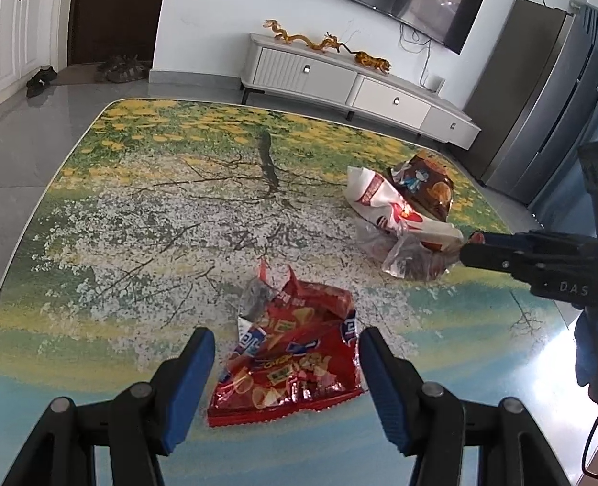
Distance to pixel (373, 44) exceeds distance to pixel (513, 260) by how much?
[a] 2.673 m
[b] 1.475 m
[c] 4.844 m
[b] 1.475 m
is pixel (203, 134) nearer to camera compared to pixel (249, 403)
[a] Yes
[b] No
[b] No
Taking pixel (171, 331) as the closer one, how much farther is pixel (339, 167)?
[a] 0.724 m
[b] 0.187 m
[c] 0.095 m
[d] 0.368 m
[b] 0.187 m
